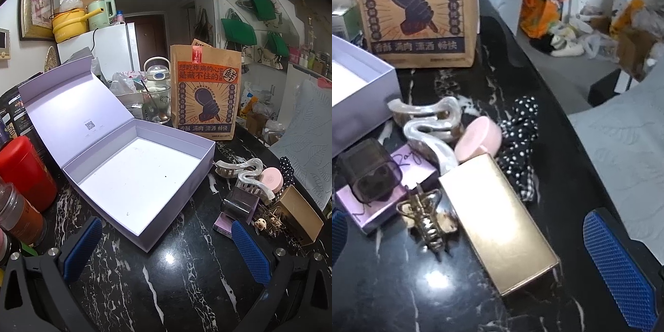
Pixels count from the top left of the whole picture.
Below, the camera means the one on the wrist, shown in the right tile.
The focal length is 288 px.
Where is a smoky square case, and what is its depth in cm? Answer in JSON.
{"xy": [371, 175], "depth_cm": 22.0}
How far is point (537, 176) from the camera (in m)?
0.27
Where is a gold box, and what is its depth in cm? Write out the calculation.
Position in the image: (504, 231)
Edge pixels: (468, 239), (524, 206)
Span in pixels = √((524 − 468)² + (239 − 206)²) = 65 px
Real span ≈ 4.5 cm
Distance from the camera = focal length × real span / span in pixels = 288 × 4.5 / 65 = 19.9 cm
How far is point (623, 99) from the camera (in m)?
0.71
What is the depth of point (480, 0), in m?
0.63
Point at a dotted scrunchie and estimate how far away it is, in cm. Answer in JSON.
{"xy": [521, 142], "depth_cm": 24.8}
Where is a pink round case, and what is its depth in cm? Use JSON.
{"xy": [479, 138], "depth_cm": 25.6}
